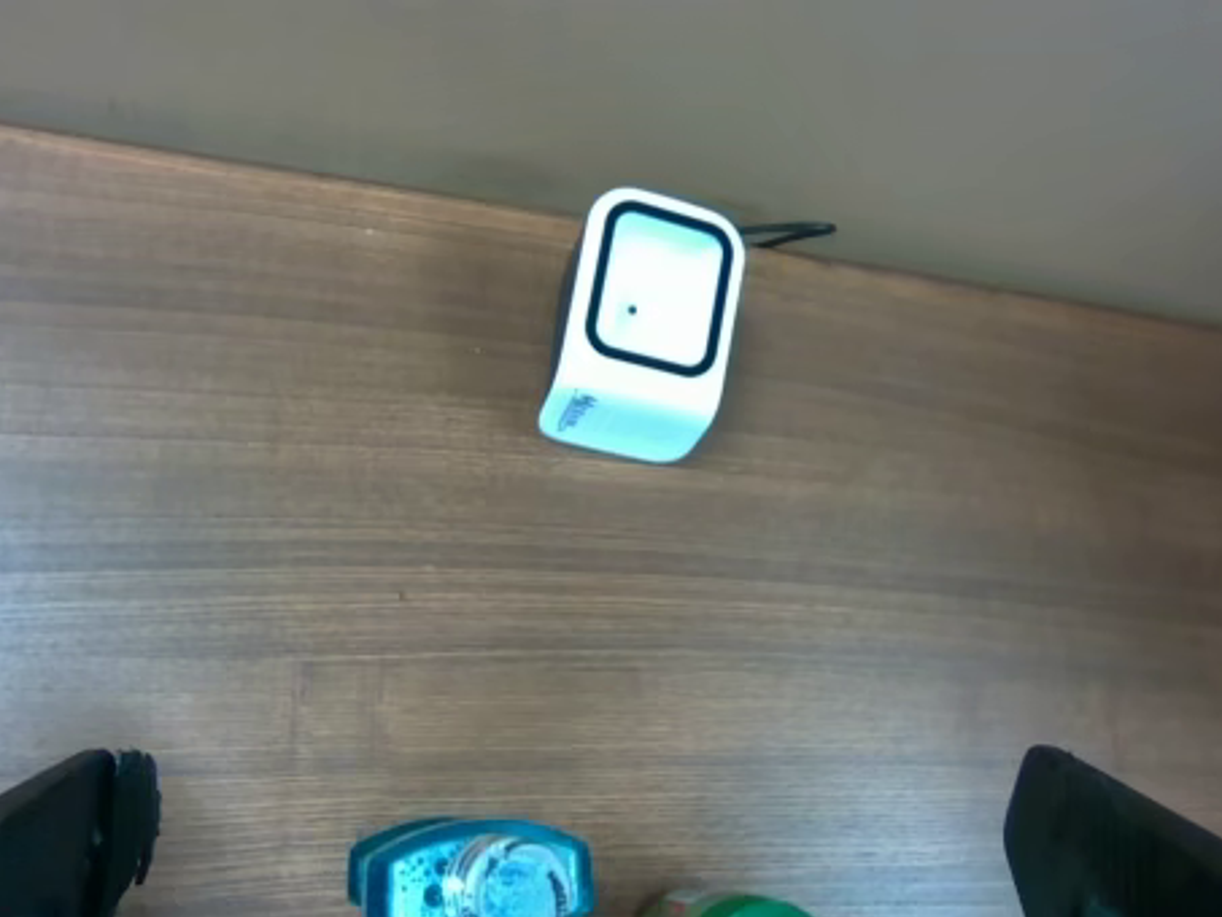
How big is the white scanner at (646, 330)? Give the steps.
Real size ≈ 14.1 cm
Edge pixels: (620, 455), (674, 199)
Size in the image = sqrt((674 - 620)^2 + (455 - 199)^2) = 262 px
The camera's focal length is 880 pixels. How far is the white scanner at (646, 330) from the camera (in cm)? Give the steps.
Distance = focal length * real size / size in the image = 880 * 14.1 / 262 = 47.4 cm
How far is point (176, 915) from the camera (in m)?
0.36
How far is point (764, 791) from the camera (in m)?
0.46
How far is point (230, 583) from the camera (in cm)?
42.0
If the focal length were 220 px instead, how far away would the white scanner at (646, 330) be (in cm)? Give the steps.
Distance = focal length * real size / size in the image = 220 * 14.1 / 262 = 11.8 cm
